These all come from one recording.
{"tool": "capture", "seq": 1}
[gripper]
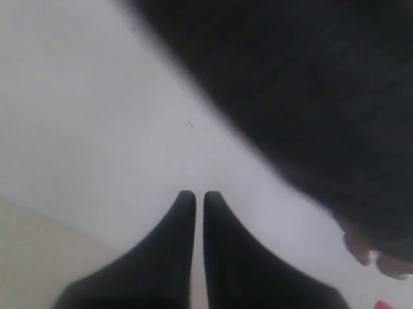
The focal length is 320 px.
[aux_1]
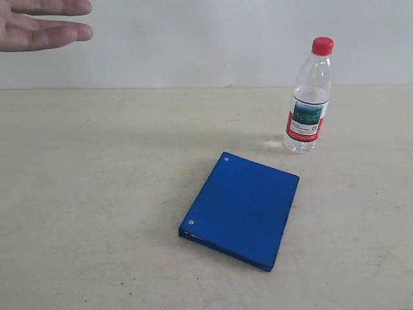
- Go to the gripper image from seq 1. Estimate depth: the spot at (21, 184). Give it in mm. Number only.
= 614
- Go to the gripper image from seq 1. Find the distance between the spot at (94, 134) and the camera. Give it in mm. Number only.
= 602
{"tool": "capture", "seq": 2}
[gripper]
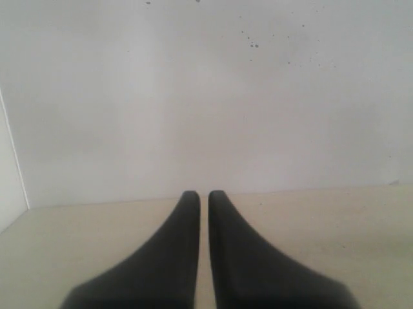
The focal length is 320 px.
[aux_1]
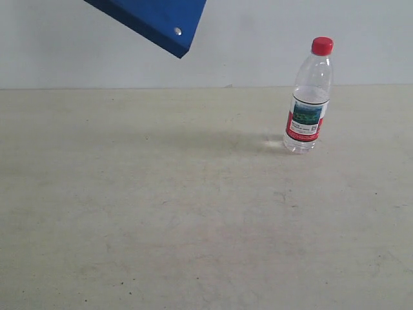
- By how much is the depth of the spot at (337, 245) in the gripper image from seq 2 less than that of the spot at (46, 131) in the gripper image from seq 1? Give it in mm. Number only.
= 91
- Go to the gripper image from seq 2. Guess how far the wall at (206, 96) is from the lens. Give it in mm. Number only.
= 610
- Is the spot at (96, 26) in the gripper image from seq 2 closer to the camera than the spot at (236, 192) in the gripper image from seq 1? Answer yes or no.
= Yes.
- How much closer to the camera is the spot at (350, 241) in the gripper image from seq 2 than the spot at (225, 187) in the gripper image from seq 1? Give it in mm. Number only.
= 148
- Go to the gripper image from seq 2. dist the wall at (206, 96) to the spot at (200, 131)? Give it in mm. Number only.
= 71
